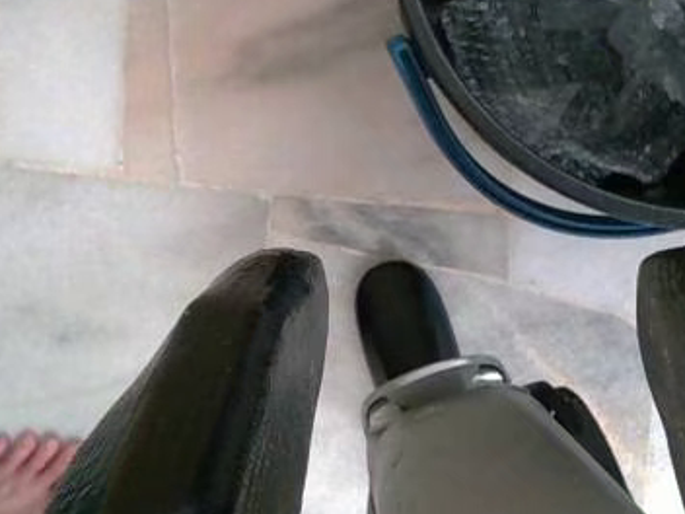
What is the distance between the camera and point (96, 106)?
66.3 centimetres

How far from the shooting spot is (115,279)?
2.179 ft

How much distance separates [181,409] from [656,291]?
0.06m

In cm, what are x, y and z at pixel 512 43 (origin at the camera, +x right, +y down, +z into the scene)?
(13.1, -16.4, 58.8)

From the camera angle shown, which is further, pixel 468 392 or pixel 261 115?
pixel 261 115

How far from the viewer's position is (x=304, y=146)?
0.65 meters

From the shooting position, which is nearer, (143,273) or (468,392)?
(468,392)

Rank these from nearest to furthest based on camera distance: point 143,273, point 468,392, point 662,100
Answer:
point 468,392, point 662,100, point 143,273

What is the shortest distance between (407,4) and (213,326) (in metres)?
0.31

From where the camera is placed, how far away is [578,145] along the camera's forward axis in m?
0.57

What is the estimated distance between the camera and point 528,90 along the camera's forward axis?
1.949 ft

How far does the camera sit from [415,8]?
1.163ft

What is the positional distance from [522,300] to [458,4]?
23.8 centimetres

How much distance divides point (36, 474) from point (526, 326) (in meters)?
0.41

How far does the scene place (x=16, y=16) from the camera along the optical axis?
66.6 cm

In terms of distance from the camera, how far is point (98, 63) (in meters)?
0.66

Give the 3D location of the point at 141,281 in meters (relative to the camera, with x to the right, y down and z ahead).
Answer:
(-0.161, 0.019, 0.662)

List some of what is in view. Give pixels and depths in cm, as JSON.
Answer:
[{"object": "blue handle", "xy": [466, 172], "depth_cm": 40.0}]
